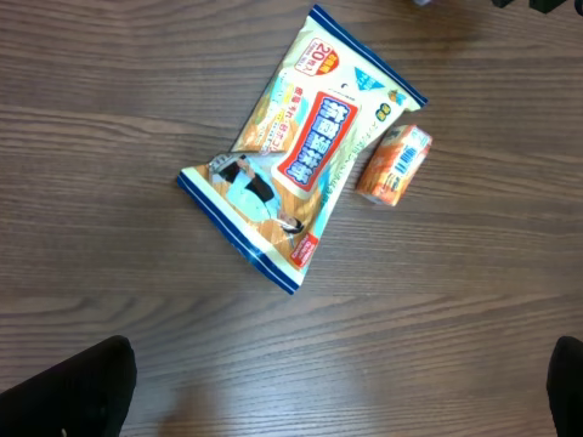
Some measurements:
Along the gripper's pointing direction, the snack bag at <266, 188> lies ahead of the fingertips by 24 cm.
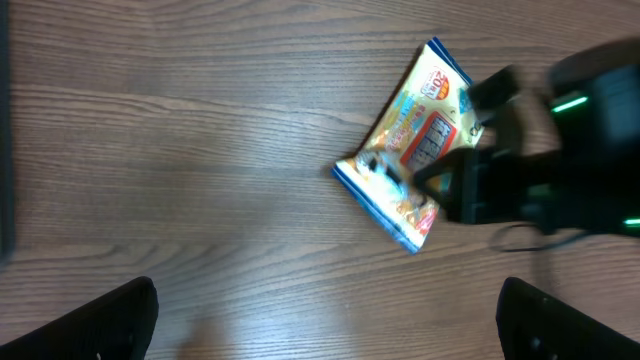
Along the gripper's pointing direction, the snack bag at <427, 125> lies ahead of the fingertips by 34 cm.
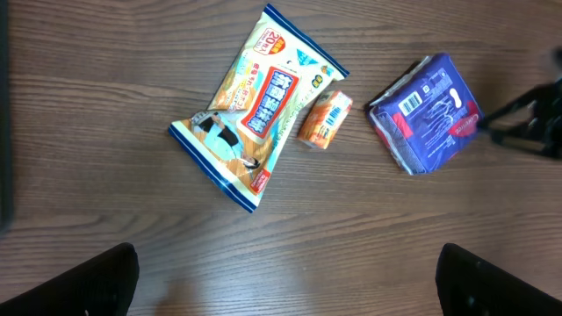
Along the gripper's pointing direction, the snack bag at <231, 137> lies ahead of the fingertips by 24 cm.
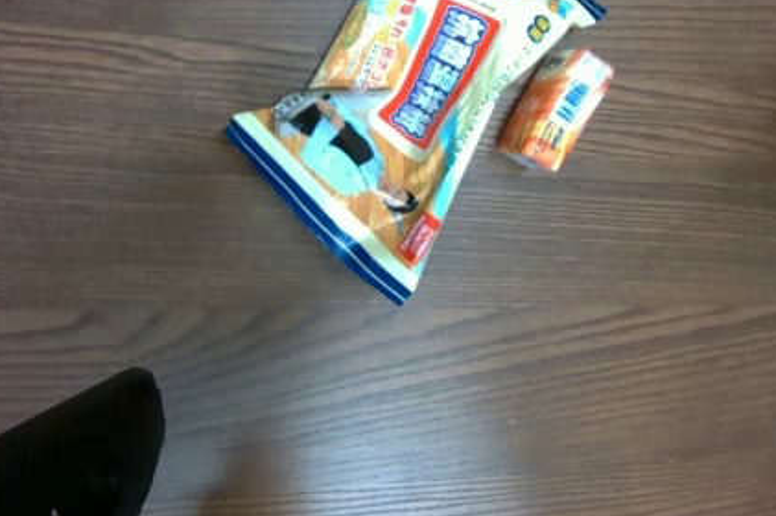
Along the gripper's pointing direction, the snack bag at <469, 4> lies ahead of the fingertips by 30 cm.
